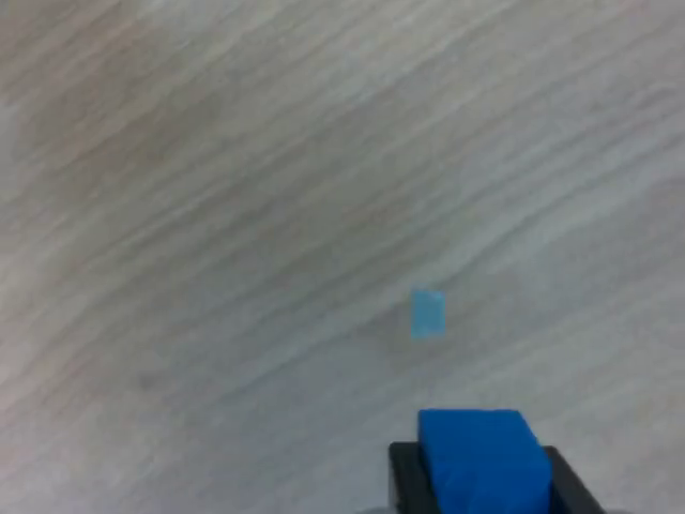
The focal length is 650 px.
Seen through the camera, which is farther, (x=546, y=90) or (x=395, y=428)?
(x=395, y=428)

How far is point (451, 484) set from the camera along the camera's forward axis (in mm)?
129

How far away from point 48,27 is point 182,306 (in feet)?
0.267

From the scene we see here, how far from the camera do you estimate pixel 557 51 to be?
171mm

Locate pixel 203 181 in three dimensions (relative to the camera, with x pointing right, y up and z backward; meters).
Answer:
(-0.038, 0.021, -0.180)

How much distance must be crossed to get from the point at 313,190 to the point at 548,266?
72 mm

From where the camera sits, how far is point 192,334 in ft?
0.640

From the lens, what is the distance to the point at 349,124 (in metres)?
0.176

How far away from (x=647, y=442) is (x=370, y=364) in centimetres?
9.3

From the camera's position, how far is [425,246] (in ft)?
0.617

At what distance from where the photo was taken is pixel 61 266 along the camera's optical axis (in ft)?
0.614

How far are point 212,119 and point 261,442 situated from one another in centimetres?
10.1

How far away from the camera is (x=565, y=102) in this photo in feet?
0.576

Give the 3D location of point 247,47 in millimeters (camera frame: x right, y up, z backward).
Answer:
(-24, 54, -169)

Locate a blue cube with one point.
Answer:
[476,455]

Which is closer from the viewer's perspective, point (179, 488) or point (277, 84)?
point (277, 84)

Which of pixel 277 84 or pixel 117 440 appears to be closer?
pixel 277 84

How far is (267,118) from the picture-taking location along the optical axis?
0.175 metres
